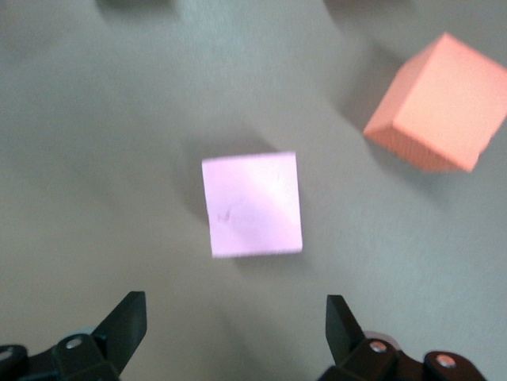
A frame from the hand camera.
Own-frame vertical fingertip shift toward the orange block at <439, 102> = Up.
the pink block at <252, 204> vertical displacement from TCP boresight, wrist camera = Up: 2.1 inches.
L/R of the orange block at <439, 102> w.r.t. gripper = Right.
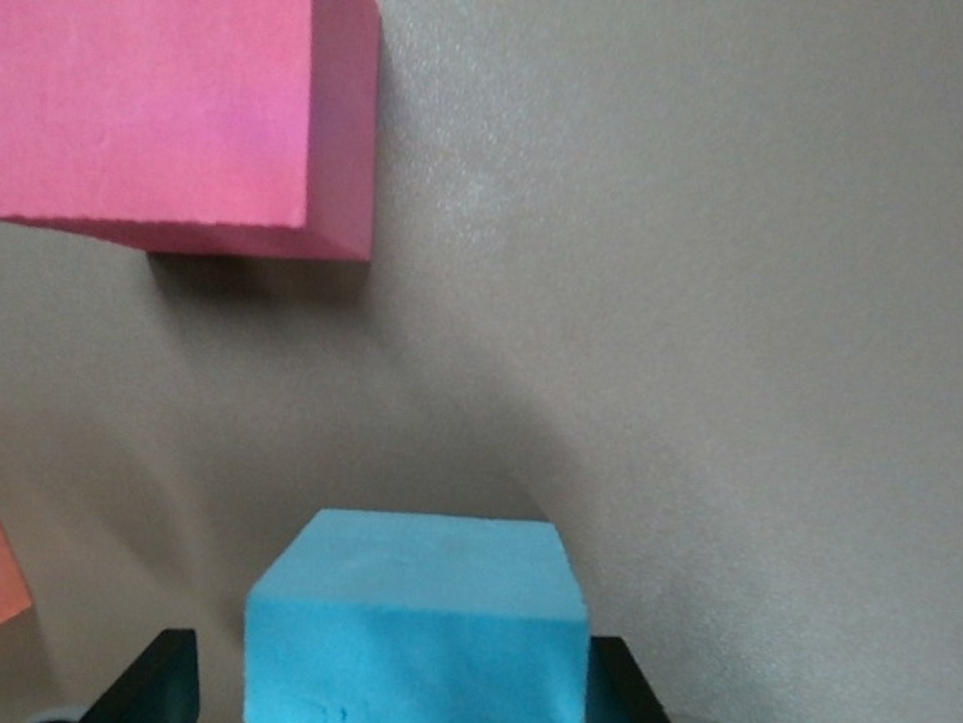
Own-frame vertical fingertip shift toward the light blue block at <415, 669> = Up.
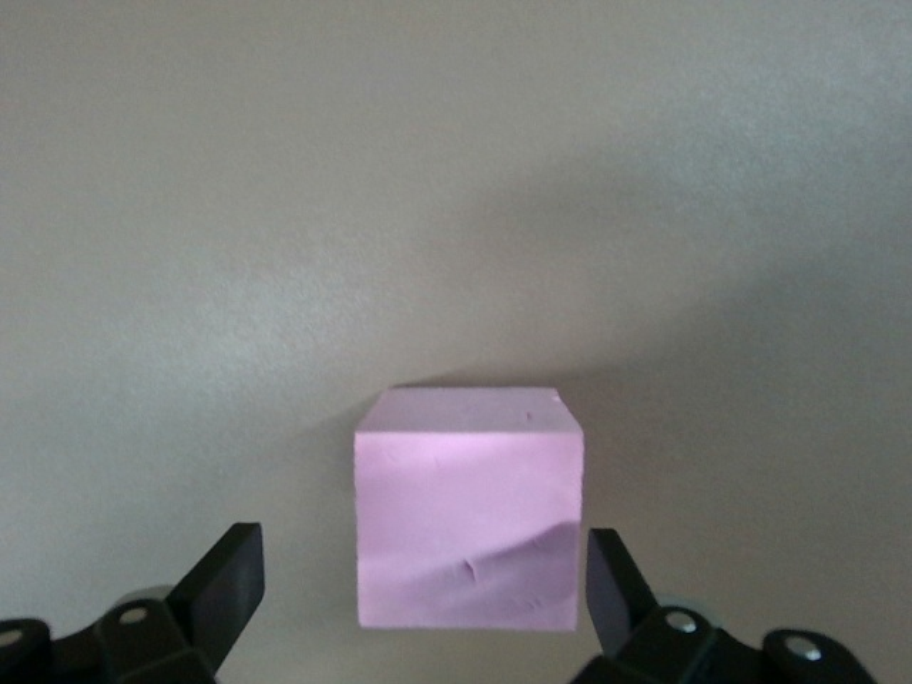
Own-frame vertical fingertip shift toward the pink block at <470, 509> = Up.
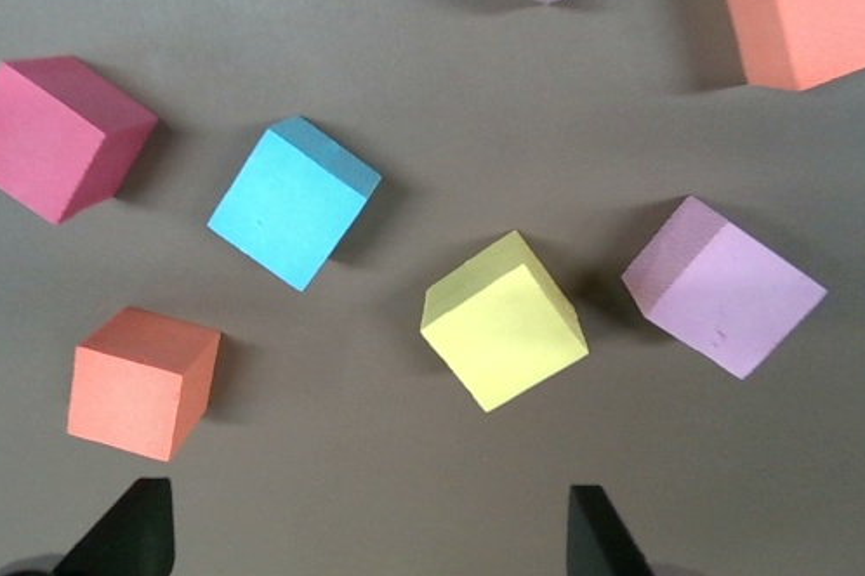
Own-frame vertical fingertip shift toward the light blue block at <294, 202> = Up.
